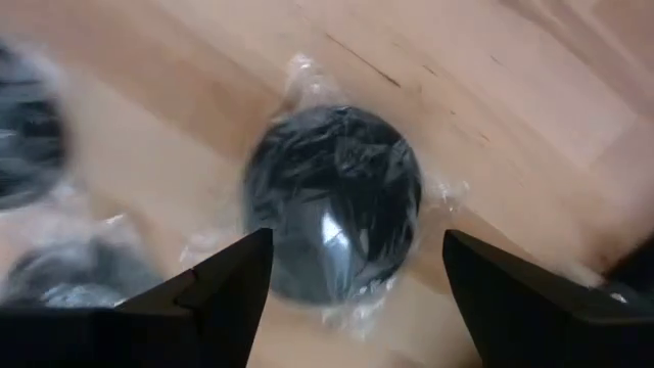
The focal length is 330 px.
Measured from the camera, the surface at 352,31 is 5.0 in away.
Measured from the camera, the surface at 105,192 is 5.7 in away.
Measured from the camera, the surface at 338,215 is 5.5 in away.
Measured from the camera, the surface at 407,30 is 5.0 in away.
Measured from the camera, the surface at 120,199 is 5.8 in away.
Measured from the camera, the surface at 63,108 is 5.2 in away.
